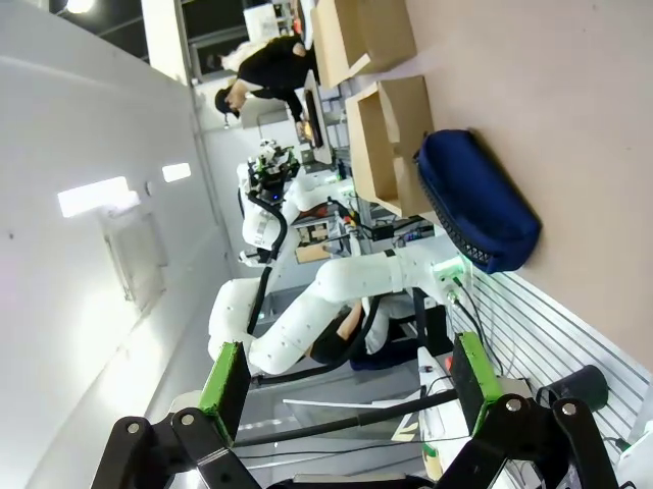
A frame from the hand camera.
Prompt: Is the spot at (106, 341) located more distant from the camera compared to the spot at (211, 21)? Write 1 for yes and 0 for no.
Response: 0

Prompt: What's the distance to the spot at (151, 379) from the camera position, in m? Number only.
Response: 2.58

Prompt: How do the spot at (85, 37) and the spot at (572, 321) compare, which is closer to the camera?
Response: spot at (572, 321)

Prompt: I'd like the distance from the camera to the spot at (596, 392). Answer in m. Number only.
Response: 0.43

Prompt: What is the direct line distance between the spot at (106, 341) and the spot at (151, 379), in m? Number only.
Response: 0.61

Prompt: What's the depth to the spot at (504, 180), in m? Number only.
Response: 0.41

Prompt: Can you measure the spot at (211, 21) to the spot at (85, 37), in m? Number only.
Response: 3.23

Prompt: dist the spot at (572, 321) to the spot at (504, 180), in m? Number only.
Response: 0.30

